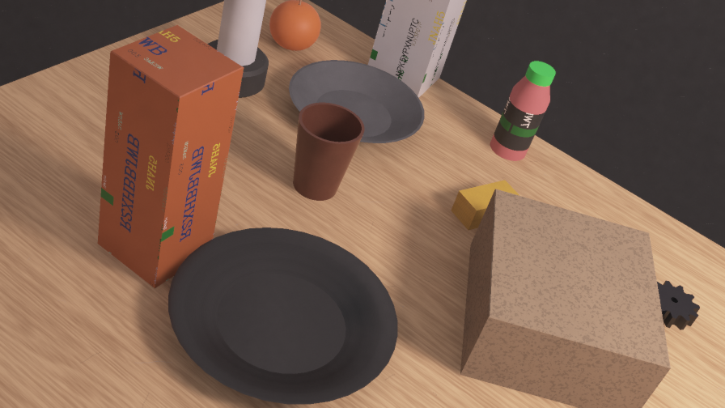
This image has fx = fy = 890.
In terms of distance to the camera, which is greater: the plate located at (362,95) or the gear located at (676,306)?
the plate
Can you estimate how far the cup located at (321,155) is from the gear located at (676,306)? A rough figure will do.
approx. 38 cm
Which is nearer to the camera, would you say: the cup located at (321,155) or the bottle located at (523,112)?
the cup
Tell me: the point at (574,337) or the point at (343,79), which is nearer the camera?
the point at (574,337)
